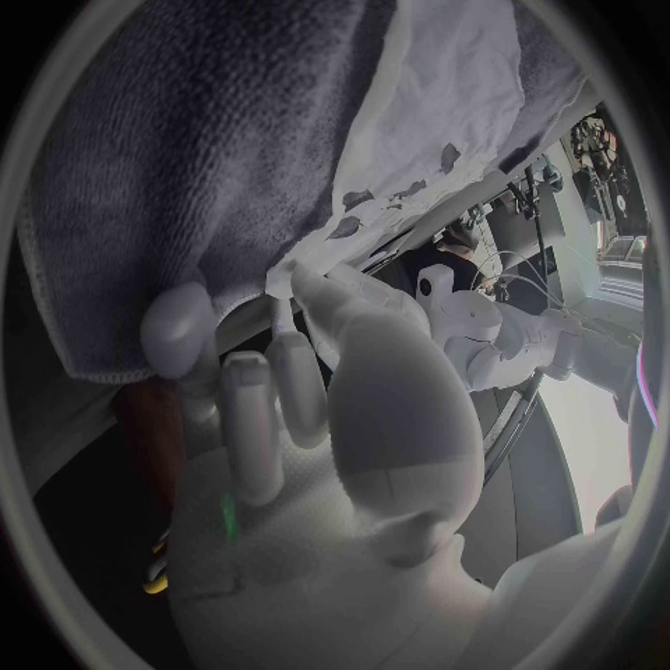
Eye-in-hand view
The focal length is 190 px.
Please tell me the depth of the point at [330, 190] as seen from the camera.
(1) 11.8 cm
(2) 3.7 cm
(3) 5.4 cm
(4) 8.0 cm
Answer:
(4)
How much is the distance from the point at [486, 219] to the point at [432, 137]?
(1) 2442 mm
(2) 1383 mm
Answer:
(2)
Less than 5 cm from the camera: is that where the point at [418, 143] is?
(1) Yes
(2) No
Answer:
(2)
